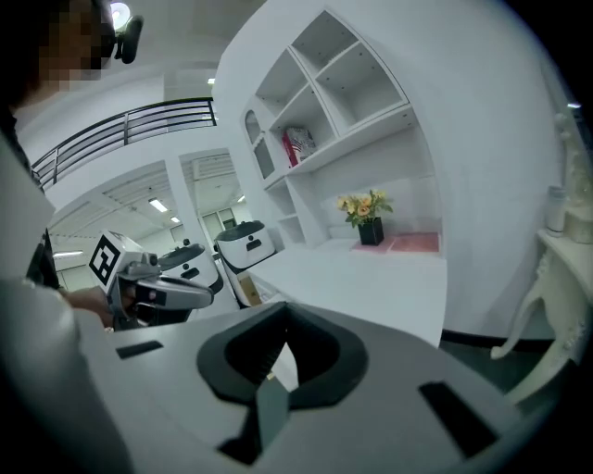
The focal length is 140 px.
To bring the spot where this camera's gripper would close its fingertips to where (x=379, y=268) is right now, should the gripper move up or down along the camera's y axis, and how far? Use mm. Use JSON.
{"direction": "down", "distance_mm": 66}

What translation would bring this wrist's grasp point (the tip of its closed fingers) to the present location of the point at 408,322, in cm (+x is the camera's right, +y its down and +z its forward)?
(28.1, 14.5, 13.2)

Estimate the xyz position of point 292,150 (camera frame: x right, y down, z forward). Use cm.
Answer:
(1.3, -54.5, 79.1)

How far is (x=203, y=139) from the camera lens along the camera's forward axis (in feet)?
5.72

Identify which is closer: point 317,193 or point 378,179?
point 378,179

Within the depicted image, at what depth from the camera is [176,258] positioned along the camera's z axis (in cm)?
99.2

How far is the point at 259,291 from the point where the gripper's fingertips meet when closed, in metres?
0.91

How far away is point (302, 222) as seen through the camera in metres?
0.90

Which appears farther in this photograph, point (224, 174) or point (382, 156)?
point (224, 174)

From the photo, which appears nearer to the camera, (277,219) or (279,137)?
(279,137)

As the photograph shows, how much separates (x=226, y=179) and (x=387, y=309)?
4.18m

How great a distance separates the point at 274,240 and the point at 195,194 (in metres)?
3.18

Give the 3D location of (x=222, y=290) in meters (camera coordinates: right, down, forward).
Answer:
(-0.675, 0.529, 1.279)

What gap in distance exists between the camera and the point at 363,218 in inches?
22.57

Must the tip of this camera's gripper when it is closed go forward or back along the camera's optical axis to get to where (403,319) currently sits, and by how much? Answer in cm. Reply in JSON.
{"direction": "forward", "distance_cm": 14.5}

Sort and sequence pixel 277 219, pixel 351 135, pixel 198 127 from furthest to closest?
pixel 198 127
pixel 277 219
pixel 351 135

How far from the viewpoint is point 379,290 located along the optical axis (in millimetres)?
377

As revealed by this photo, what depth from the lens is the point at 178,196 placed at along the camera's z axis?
1.63 meters

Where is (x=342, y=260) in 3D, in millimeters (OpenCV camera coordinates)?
(252, 112, 648)

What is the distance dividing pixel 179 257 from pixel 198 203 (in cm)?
315.6

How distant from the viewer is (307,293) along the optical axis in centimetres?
51.0

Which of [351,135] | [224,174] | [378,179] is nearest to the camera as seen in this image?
[351,135]

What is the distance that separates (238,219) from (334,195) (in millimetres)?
3832

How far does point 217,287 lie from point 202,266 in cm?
25.5

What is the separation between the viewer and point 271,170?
0.92m

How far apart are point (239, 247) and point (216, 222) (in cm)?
325.8

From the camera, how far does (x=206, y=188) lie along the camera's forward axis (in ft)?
11.34
